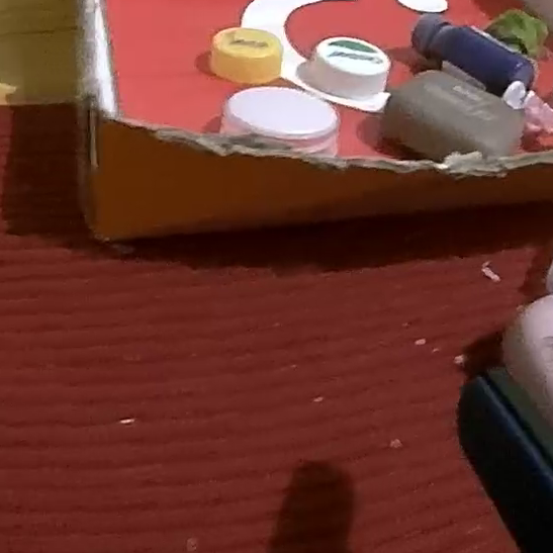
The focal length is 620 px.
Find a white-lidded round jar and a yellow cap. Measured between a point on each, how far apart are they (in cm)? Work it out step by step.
White-lidded round jar: pixel (279, 118), depth ~ 19.7 cm
Yellow cap: pixel (249, 55), depth ~ 23.6 cm
Gap across the image ~ 3.1 cm
Depth gap = 23.6 - 19.7 = 3.9 cm
Total distance = sqrt(gap across the image**2 + depth gap**2) = sqrt(3.1**2 + 3.9**2) = 5.0 cm
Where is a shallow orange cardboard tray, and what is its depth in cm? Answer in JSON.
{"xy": [403, 189], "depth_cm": 16.6}
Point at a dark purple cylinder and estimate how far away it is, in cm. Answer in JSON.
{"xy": [474, 53], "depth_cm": 24.1}
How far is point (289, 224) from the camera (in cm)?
19.0
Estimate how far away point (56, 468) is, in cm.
13.0
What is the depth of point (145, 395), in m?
0.15
